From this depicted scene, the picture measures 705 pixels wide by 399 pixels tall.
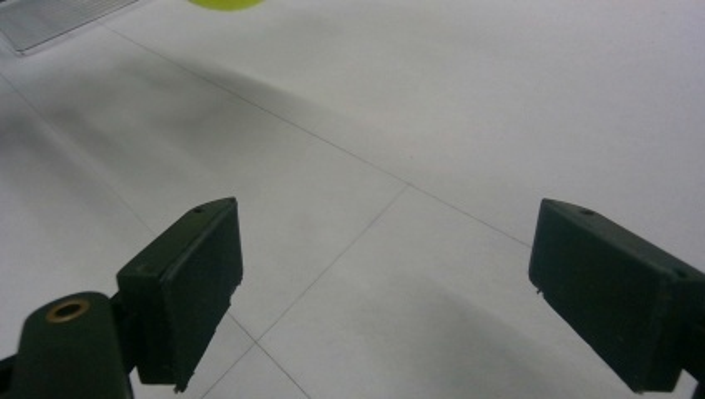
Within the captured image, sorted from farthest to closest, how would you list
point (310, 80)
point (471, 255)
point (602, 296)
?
1. point (310, 80)
2. point (471, 255)
3. point (602, 296)

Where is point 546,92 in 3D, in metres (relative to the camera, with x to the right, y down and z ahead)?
(0.107, -0.059, 0.198)

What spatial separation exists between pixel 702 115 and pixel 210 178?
0.244m

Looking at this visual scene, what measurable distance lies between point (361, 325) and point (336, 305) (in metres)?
0.012

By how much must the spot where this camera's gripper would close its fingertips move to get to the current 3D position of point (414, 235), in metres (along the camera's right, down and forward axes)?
(0.017, 0.008, 0.038)

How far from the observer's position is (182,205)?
0.179 m

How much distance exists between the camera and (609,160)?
6.37 inches

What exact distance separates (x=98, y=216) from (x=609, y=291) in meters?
0.209

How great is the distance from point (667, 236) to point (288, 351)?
147 millimetres

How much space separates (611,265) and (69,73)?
36.5 cm

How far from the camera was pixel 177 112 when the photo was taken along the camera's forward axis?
232 millimetres

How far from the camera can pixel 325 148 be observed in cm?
19.1

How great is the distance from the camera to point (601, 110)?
0.601 feet

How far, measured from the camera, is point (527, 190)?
0.157m

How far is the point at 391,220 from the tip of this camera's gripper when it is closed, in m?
0.045

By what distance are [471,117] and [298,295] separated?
12.8 centimetres

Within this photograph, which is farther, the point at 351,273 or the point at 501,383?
the point at 351,273

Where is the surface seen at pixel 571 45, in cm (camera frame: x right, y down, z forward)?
(13.7, -9.6, 22.4)

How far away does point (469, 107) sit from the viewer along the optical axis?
198 mm

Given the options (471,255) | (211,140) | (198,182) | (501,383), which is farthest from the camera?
(211,140)

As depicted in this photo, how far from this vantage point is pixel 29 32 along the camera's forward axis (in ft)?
1.126

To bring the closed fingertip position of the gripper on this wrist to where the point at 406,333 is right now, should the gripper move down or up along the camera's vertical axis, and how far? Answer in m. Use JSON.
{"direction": "down", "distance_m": 0.040}

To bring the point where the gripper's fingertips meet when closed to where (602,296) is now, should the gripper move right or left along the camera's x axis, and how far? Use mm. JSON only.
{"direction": "right", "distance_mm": 35}

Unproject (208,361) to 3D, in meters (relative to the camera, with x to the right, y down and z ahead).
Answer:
(-0.051, 0.058, 0.127)

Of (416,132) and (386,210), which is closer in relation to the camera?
(386,210)

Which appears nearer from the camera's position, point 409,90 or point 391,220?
point 391,220

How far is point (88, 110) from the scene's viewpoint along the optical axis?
0.246 m
